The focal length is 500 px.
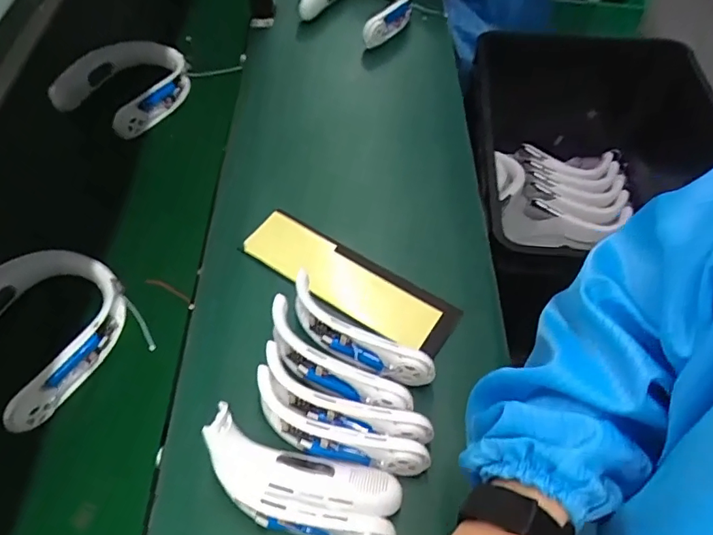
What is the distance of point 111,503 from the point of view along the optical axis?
1.834 feet

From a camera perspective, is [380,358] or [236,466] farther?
[380,358]

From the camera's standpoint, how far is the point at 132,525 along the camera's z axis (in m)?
0.554

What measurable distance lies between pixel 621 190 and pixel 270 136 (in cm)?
85.6

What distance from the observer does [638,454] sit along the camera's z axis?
276 mm

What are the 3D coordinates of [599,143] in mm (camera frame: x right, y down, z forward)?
(661, -338, 1407)

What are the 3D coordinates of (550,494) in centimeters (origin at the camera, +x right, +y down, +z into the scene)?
(10.5, 12.3, 26.9)

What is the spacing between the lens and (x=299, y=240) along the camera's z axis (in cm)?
70.5

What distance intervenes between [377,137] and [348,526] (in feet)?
2.529

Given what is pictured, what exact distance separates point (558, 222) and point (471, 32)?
0.584m

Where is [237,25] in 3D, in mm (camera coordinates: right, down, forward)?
(-247, -497, 1038)

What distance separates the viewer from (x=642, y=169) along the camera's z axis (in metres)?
1.336

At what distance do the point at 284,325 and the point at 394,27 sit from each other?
0.685 meters

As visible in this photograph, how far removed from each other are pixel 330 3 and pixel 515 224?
63.9 cm

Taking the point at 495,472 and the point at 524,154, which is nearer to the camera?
the point at 495,472

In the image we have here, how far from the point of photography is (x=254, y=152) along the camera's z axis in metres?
1.070

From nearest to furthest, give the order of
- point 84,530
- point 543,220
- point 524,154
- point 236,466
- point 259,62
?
point 236,466 < point 84,530 < point 259,62 < point 543,220 < point 524,154

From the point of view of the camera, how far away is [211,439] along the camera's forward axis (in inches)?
18.08

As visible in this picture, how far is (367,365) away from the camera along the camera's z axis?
583mm

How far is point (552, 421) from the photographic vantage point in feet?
0.933

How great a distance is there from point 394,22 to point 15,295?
79.4 centimetres

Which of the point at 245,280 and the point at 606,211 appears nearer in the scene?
the point at 245,280

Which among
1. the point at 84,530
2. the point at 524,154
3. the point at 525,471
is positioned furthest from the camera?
the point at 524,154
